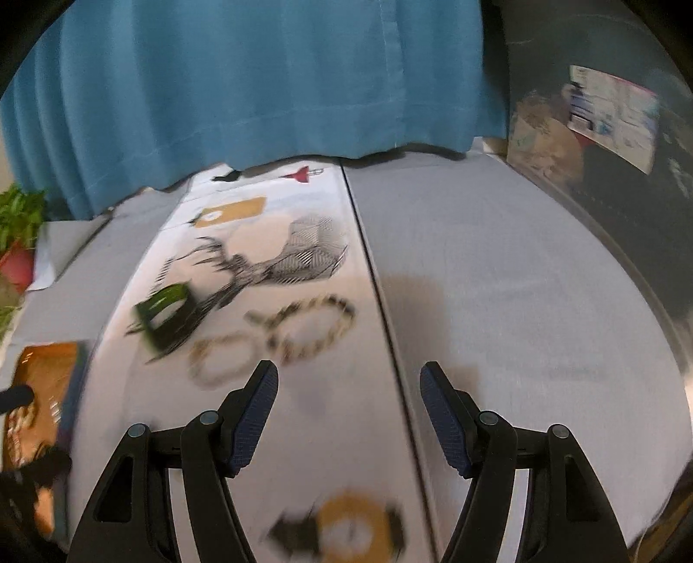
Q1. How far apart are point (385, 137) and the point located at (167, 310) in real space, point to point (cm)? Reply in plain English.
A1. The real-world distance between point (385, 137) and the point located at (167, 310) is approximately 39.9 centimeters.

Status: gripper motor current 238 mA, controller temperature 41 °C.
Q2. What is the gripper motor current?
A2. The gripper motor current is 238 mA.

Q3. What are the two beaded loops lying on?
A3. The beaded loops are lying on the white cloth with the deer picture.

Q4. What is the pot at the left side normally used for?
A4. Holding a plant

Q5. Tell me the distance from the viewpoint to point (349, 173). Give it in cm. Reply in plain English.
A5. Seen from the camera, point (349, 173) lies at a depth of 41.5 centimeters.

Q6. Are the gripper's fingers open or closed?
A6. The gripper's fingers are open, with a gap between them.

